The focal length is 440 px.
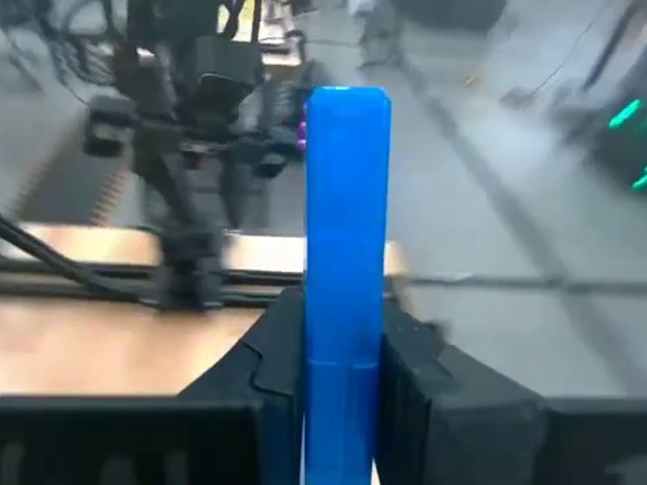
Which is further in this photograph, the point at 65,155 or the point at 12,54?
the point at 12,54

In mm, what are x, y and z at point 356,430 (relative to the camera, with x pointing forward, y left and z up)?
(83, -6, -35)

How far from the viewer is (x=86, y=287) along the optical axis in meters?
0.686

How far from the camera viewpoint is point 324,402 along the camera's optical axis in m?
0.081

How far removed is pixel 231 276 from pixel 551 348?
1.558 meters

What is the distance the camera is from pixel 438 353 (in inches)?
2.85

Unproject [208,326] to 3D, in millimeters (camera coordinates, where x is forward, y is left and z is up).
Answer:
(699, 189, -138)

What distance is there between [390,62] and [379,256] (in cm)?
457.1

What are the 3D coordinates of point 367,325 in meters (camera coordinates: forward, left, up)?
(0.080, -0.008, -0.015)

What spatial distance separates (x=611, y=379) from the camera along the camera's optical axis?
1.761 meters

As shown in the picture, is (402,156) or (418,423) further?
(402,156)

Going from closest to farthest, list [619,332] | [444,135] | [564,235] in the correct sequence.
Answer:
1. [619,332]
2. [564,235]
3. [444,135]

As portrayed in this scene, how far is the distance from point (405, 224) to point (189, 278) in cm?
179.3

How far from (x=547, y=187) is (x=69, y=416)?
3.160 metres

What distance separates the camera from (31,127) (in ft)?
8.047

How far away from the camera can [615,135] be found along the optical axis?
10.337ft

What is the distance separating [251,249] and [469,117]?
10.335 ft

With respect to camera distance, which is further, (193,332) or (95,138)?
(193,332)

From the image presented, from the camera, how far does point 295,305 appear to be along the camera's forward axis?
9.2cm

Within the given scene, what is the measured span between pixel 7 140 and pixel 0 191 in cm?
53.1

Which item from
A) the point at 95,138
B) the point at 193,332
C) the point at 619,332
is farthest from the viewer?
the point at 619,332

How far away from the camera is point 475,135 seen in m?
3.297

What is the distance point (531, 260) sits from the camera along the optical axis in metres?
2.260
